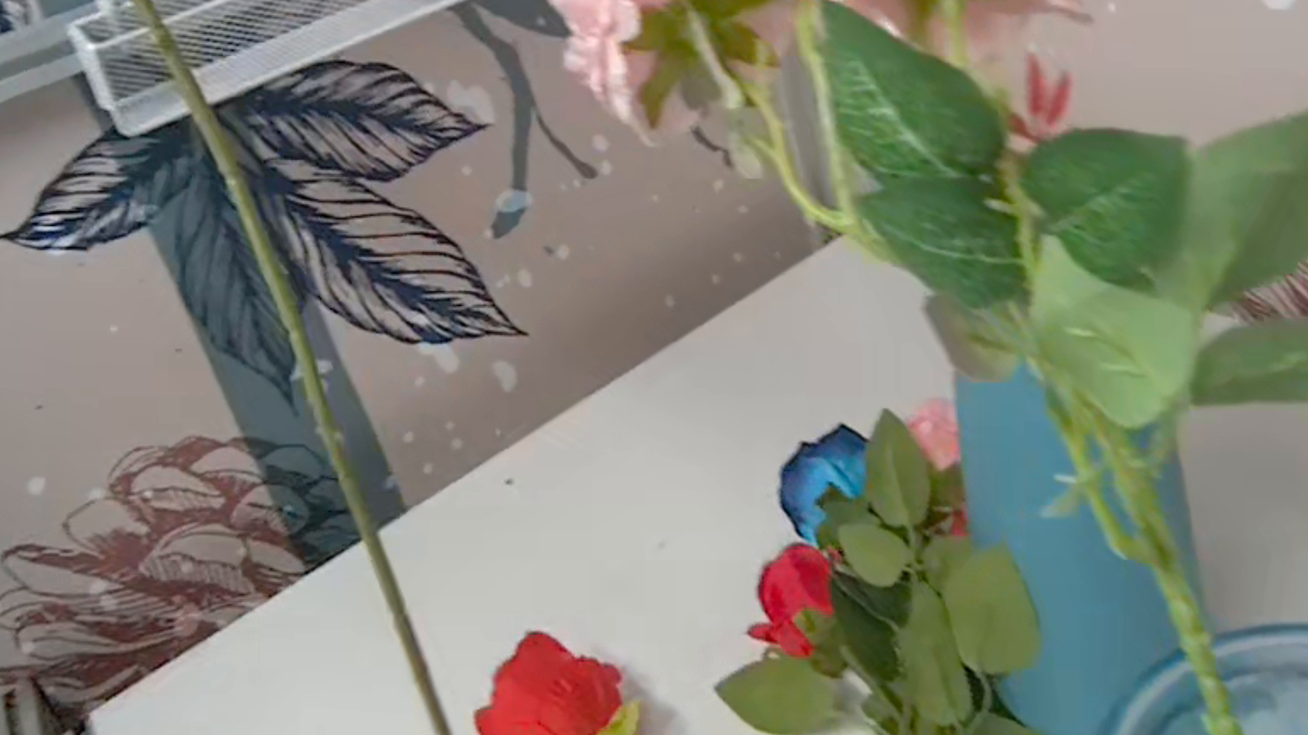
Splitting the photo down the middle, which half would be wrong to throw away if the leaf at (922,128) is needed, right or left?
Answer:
Right.
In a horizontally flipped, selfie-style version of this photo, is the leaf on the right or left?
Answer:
Left.
